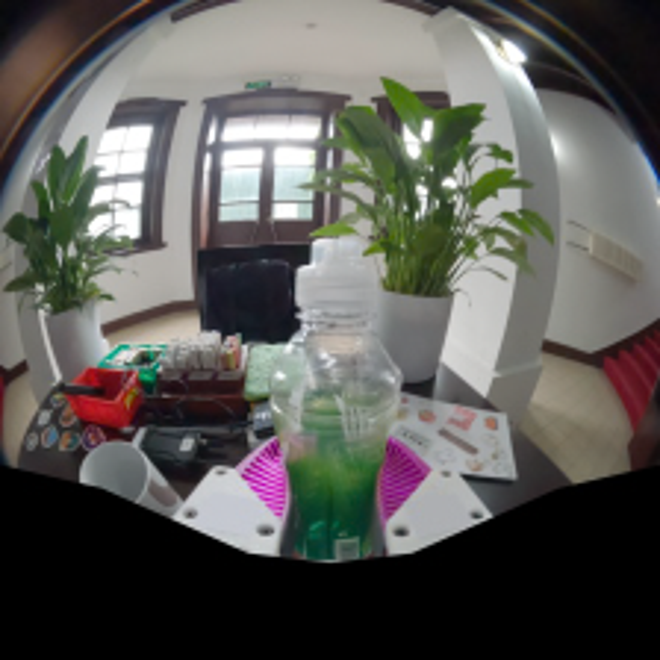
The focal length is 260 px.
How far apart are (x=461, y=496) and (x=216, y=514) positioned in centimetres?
8.5

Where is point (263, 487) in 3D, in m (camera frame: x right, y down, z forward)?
(-0.027, 0.063, 0.085)

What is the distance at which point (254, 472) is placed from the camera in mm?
93

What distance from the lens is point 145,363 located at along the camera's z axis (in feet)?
1.205

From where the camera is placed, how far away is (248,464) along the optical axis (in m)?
0.097

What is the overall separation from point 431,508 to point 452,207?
1.340 feet

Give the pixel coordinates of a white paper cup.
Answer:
[128,472]

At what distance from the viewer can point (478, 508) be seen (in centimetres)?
6.0

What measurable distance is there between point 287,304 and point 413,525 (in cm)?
77.6

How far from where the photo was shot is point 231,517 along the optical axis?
61mm

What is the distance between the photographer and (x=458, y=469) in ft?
0.755

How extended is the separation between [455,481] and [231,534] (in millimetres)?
83

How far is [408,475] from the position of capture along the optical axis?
9.1 cm

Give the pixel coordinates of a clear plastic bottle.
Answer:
(334, 399)

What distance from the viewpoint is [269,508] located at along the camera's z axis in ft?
0.232

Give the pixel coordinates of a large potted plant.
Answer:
(422, 207)

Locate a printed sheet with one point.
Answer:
(464, 440)

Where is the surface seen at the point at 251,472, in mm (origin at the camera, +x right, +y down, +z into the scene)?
(-33, 61, 92)
